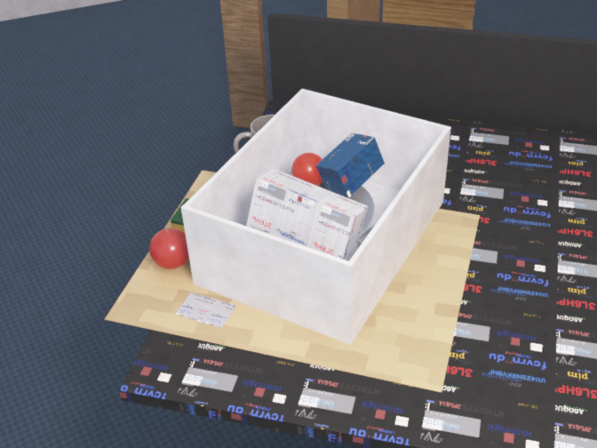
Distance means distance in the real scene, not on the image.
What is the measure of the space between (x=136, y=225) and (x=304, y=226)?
1.540 m

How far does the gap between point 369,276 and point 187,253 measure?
13.15 inches

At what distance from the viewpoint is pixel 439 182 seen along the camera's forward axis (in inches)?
58.29

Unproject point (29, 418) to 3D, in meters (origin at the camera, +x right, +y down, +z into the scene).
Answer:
(-0.697, 0.503, 2.115)

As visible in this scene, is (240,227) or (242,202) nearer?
(240,227)

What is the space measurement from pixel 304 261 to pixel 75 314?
1.361m

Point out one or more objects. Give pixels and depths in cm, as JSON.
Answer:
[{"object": "box", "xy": [350, 164], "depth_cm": 137.5}, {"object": "card", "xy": [206, 309], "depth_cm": 135.4}]

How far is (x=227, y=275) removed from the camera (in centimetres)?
133.8

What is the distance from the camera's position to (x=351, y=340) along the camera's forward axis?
1283mm

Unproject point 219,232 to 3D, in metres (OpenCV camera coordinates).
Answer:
(-0.124, 0.013, 1.281)

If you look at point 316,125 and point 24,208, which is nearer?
point 316,125

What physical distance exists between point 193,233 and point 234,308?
0.145 metres

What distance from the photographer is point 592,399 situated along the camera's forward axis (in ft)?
3.904

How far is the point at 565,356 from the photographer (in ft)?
4.109

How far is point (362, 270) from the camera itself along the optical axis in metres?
1.227

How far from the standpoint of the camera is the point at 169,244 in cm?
139.0

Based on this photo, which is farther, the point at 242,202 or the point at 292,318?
the point at 242,202

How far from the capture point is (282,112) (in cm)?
149.6
